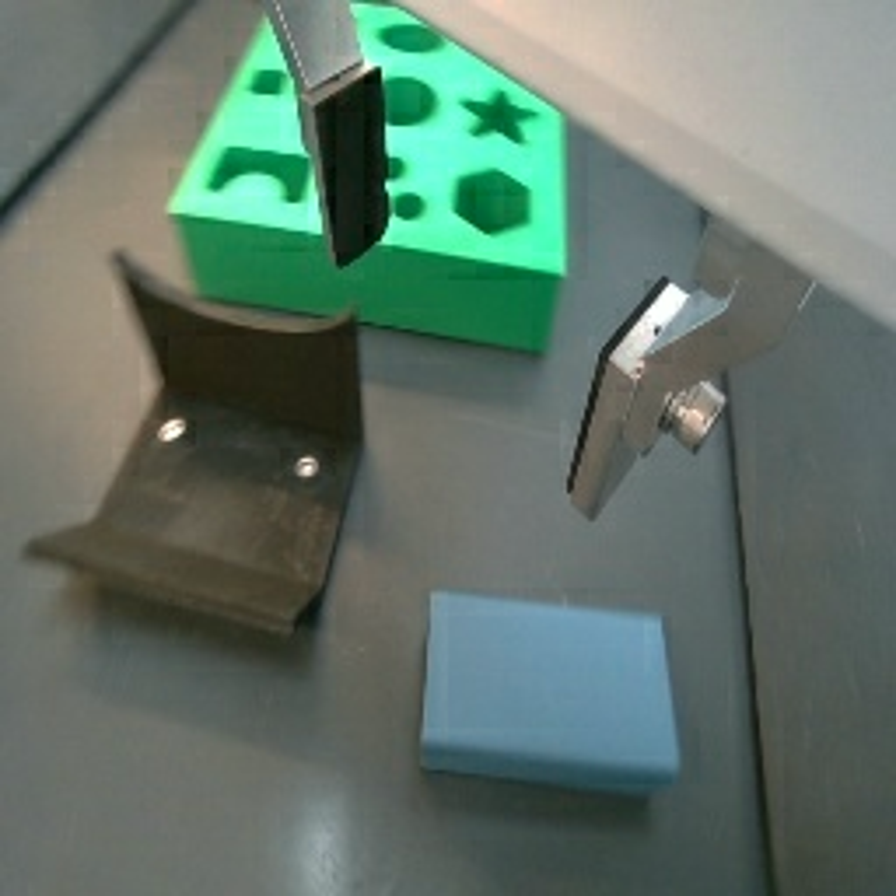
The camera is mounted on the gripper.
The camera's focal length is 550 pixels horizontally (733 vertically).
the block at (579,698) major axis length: 9.7cm
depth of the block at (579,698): 21.8cm
